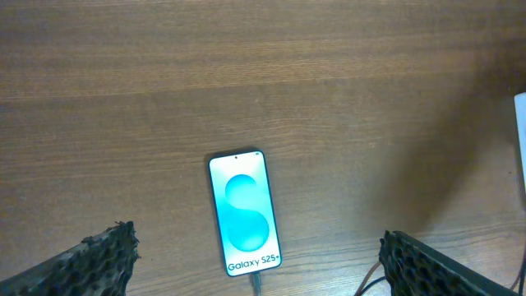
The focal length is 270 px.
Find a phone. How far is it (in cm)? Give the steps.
Location: (238, 169)
Opposite edges: (235, 153), (255, 271)
Size in the image = sqrt((255 - 235)^2 + (271 - 153)^2) = 120 px
True size ≈ 15.7 cm
Depth = focal length * true size / size in the image = 270 * 15.7 / 120 = 35.3 cm
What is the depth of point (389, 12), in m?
0.415
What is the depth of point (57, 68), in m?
0.335
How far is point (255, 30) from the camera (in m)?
0.378
